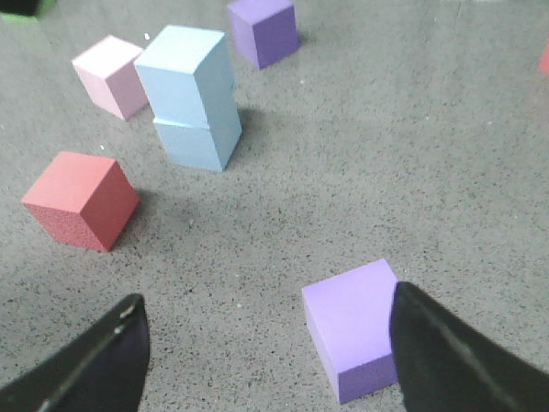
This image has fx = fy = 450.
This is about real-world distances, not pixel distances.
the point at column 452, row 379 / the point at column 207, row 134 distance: 0.363 meters
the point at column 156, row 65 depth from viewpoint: 0.376 meters
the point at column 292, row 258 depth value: 0.388 meters
